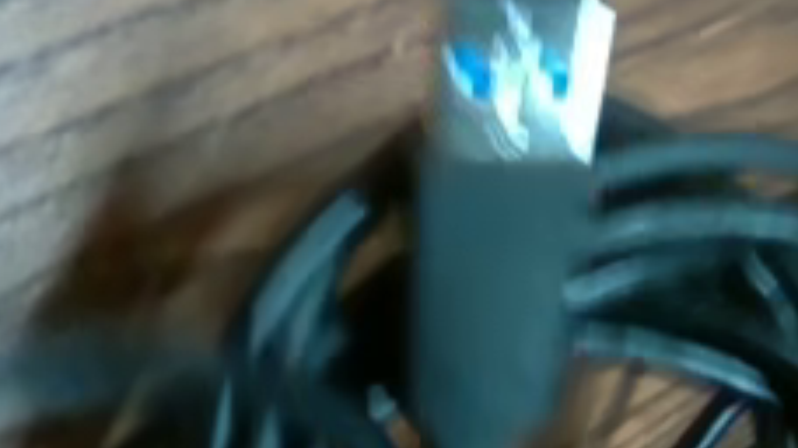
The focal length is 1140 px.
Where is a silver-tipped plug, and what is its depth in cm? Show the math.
Location: (530, 29)
Edge pixels: (444, 58), (603, 79)
Apparent size = sqrt((603 - 444)**2 + (79 - 58)**2) = 160 px
Actual size ~ 1.6 cm
Distance from the camera = focal length * actual size / apparent size = 1140 * 1.6 / 160 = 11.4 cm
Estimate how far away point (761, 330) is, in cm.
15.1
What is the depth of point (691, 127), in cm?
18.1
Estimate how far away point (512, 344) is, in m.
0.12
